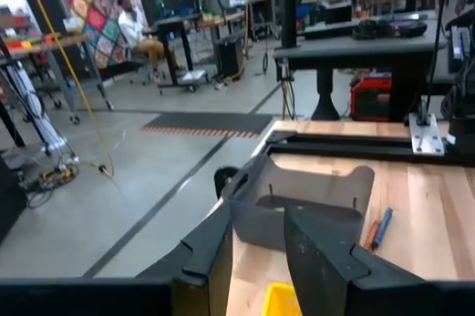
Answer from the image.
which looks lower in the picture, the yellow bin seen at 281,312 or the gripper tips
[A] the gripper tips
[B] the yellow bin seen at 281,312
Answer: B
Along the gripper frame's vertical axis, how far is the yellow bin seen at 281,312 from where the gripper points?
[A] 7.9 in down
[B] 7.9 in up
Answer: A
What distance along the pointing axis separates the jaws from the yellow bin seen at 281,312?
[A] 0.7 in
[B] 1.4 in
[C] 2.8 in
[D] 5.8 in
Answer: D
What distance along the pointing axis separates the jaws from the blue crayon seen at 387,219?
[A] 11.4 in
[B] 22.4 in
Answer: A
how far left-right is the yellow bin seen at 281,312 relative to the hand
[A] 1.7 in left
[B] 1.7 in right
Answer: B
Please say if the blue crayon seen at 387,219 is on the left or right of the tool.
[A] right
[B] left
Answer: A
